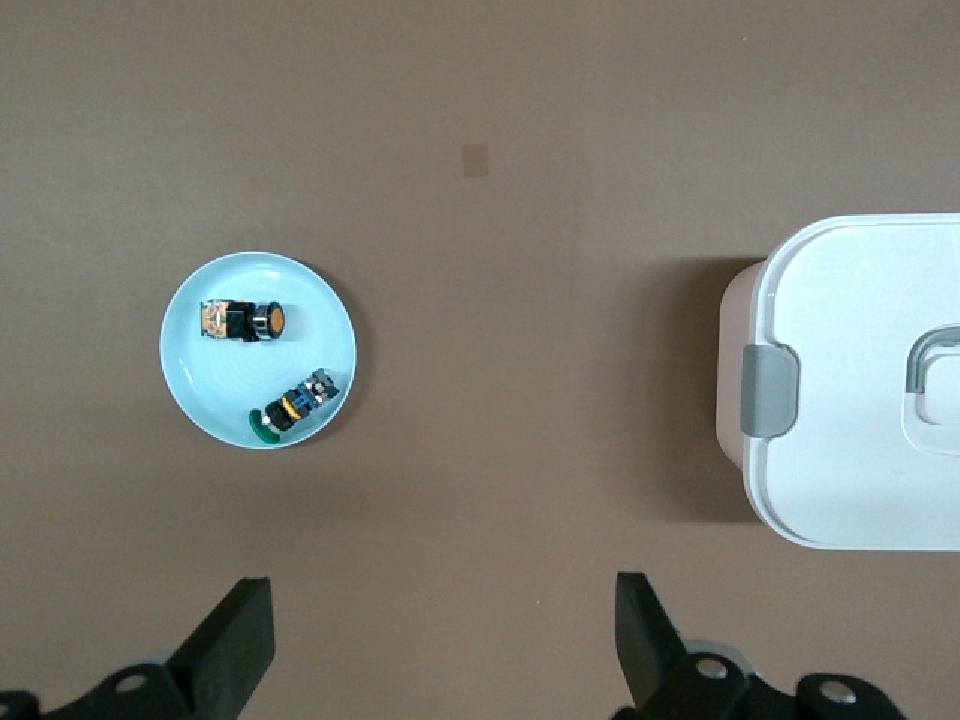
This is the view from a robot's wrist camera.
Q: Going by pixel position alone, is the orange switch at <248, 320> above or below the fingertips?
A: above
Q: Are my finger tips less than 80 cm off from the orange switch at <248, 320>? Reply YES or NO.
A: YES
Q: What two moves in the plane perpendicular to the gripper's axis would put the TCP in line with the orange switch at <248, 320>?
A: 20.4 cm to the left; 7.2 cm up
